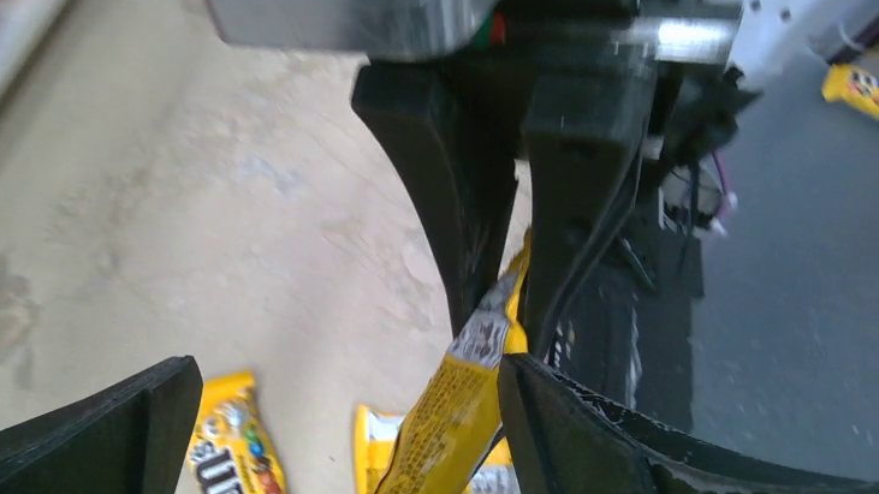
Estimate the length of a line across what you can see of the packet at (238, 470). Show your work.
Real size ≈ 5.0 cm
Opposite edges: (200, 485), (275, 457)
Size in pixels = √((275 - 200)² + (485 - 457)²) = 80 px
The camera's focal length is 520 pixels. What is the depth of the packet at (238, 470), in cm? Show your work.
Distance = focal length × real size / size in pixels = 520 × 5.0 / 80 = 32.5 cm
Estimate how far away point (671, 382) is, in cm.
40.6
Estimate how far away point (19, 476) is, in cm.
7.3
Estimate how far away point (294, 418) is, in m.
0.37
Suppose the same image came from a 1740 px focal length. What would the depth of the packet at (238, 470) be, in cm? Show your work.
Distance = focal length × real size / size in pixels = 1740 × 5.0 / 80 = 108.8 cm
